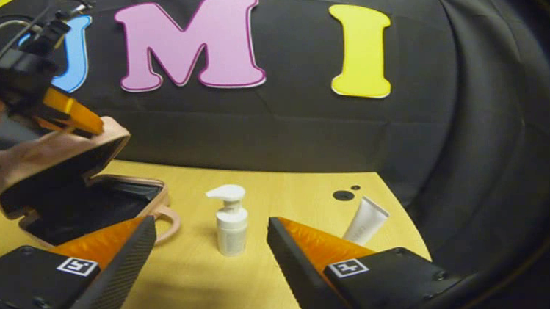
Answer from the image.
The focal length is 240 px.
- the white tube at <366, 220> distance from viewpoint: 31.1 cm
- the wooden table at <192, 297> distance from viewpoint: 26.6 cm
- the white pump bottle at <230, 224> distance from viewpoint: 32.2 cm
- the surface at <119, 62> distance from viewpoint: 45.9 cm
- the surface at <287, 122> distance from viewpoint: 57.5 cm
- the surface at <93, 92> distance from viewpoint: 48.7 cm
